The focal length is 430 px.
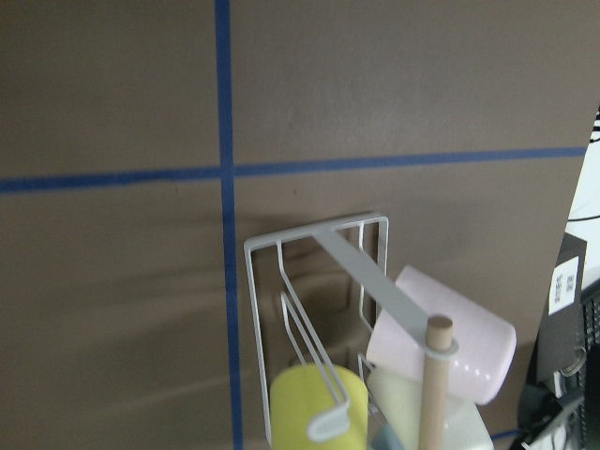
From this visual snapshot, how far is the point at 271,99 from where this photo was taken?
32.3 cm

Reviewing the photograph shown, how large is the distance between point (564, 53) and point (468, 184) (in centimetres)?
15.2

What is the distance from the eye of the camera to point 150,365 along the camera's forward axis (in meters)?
0.365

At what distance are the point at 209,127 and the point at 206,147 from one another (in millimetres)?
15

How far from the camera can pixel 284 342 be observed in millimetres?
409

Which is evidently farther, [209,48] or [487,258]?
[487,258]

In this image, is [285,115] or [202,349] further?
[202,349]

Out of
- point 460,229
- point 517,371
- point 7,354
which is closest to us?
point 7,354

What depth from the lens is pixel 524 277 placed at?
513 mm

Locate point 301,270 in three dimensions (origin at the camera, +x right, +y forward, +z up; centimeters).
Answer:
(0.0, 38.7, -4.2)

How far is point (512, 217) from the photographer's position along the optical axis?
46.7cm

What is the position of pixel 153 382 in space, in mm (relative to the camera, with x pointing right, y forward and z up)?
(-127, 372, -136)

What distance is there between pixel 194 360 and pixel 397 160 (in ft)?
0.823

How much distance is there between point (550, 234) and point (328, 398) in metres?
0.361

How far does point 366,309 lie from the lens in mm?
431

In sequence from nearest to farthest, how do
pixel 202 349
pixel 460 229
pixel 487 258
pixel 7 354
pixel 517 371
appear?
1. pixel 7 354
2. pixel 202 349
3. pixel 460 229
4. pixel 487 258
5. pixel 517 371

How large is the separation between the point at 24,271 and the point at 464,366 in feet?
0.988

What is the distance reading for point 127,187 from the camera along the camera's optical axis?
1.007 ft

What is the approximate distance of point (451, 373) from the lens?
0.271 meters

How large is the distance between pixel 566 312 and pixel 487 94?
0.413 metres

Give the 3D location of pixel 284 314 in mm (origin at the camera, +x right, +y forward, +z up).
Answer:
(-15, 395, -83)

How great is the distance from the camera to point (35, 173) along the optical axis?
28.2cm

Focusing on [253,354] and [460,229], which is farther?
[460,229]
